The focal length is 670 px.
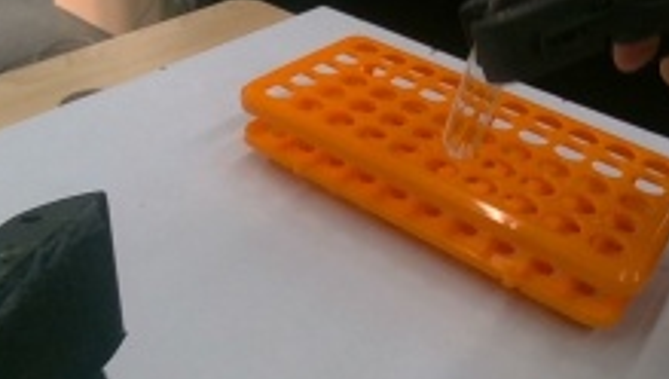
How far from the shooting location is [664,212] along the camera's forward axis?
12.98 inches

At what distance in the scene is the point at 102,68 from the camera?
1.788 ft

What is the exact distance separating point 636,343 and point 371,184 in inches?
6.29

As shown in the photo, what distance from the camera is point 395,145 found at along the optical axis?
36.1 cm

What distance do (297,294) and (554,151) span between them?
0.538 feet

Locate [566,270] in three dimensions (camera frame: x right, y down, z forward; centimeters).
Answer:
(10.8, 3.8, 30.3)

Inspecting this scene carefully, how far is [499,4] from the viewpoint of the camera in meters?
0.222

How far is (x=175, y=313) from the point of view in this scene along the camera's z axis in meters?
0.312

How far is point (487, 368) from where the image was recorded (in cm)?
30.0

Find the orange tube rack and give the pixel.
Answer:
[475, 166]

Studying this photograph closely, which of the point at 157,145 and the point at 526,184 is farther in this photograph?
the point at 157,145

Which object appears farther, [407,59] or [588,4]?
[407,59]

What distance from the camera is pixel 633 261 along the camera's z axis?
0.973 feet

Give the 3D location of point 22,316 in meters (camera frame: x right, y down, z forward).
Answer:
(-0.033, 0.014, 0.071)

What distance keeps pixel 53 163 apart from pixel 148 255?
0.105m

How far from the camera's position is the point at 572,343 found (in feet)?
1.035

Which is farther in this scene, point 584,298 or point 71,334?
point 584,298

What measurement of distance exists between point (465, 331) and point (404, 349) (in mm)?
33
